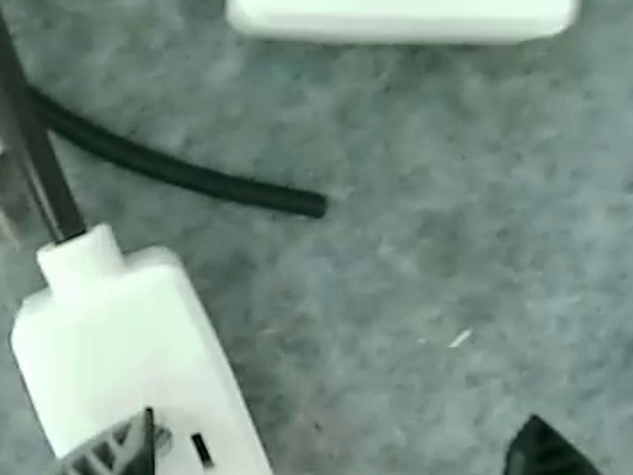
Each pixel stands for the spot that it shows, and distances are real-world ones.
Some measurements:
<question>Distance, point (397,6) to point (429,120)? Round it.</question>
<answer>About 1in.</answer>
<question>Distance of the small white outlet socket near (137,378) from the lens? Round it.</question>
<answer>About 5in.</answer>
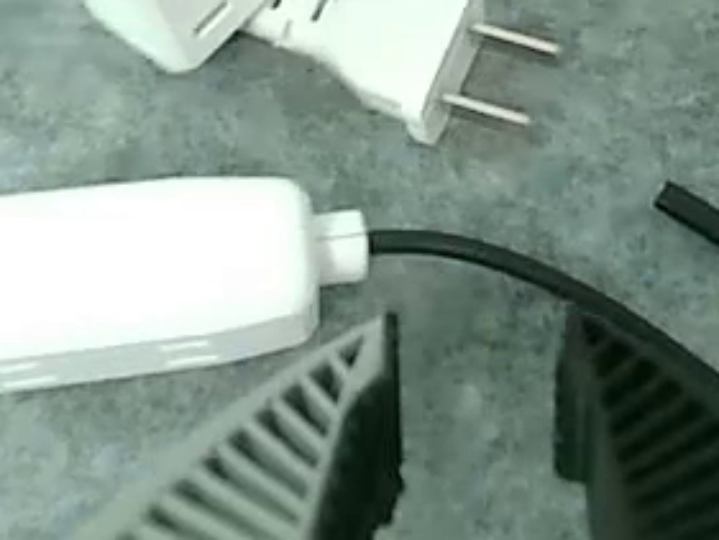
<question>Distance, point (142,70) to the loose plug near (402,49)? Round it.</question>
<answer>About 2in.</answer>
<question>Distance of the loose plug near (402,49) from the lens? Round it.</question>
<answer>About 7in.</answer>
